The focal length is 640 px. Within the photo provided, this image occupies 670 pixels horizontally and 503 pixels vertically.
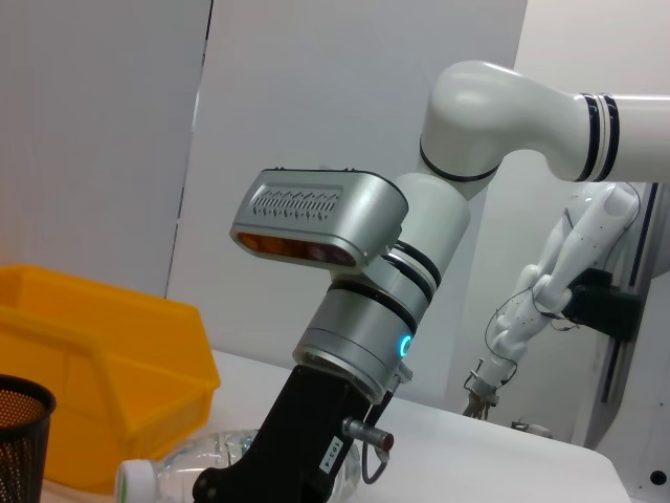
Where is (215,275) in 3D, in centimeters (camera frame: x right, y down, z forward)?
(-15.5, 2.9, 87.8)

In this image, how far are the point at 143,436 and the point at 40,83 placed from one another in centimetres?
33.9

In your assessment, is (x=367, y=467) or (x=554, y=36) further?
(x=554, y=36)

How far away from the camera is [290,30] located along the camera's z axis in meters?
0.83

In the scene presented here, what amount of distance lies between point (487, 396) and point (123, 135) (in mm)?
1637

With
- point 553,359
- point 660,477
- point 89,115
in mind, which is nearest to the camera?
point 89,115

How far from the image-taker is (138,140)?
0.75 m

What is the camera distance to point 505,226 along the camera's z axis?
257.0 cm

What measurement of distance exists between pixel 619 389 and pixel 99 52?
1.86 meters

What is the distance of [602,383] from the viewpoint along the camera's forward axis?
79.83 inches

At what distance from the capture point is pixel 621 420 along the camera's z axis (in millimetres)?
1939

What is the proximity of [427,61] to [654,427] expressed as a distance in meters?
1.58

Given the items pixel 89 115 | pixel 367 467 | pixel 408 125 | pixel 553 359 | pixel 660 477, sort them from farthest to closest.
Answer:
pixel 553 359, pixel 660 477, pixel 408 125, pixel 89 115, pixel 367 467

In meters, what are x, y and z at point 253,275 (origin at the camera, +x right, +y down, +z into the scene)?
(-0.101, 0.028, 0.868)

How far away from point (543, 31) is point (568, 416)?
1585 millimetres

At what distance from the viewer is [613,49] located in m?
2.69

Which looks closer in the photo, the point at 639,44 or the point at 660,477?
the point at 660,477

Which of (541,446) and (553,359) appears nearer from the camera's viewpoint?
(541,446)

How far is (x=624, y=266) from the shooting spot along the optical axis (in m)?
2.02

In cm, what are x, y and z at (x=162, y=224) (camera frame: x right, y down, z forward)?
(-22.0, -3.9, 85.1)

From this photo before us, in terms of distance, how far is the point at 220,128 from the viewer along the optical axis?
85.8 centimetres

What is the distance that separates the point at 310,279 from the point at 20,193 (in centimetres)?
38.0

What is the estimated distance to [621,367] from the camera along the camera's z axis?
1994 millimetres
